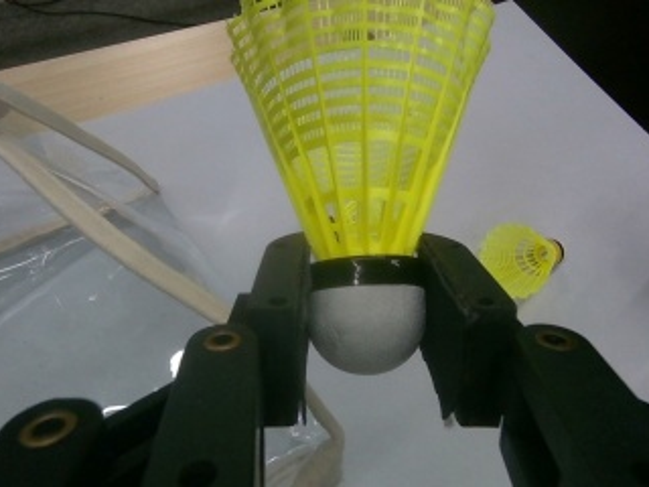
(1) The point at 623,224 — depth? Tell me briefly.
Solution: The distance from the camera to the point at 623,224 is 46.5 cm.
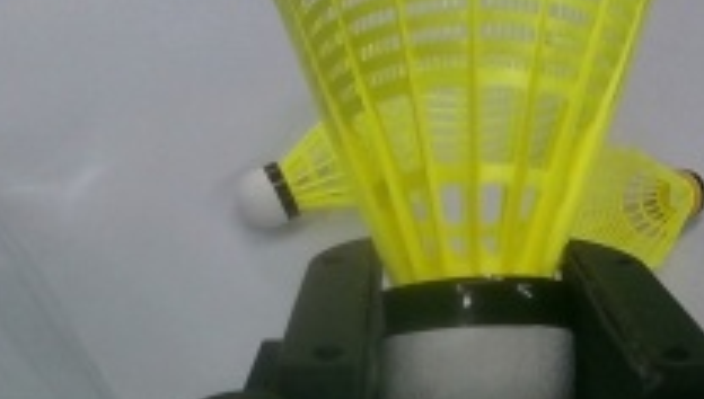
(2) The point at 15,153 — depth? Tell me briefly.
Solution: The distance from the camera to the point at 15,153 is 33.8 cm.
